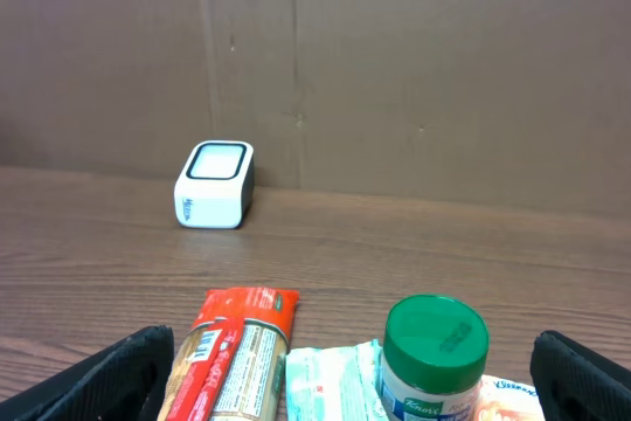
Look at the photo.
Prompt: If the pale teal packet at <330, 374> and the round green lid were both pushed leftward across the camera's view, which of the pale teal packet at <330, 374> or the round green lid would be in the lead?
Response: the pale teal packet

Prompt: To centre the round green lid in a zoomed-in view, which direction should the view window pan, right or left?
Response: right

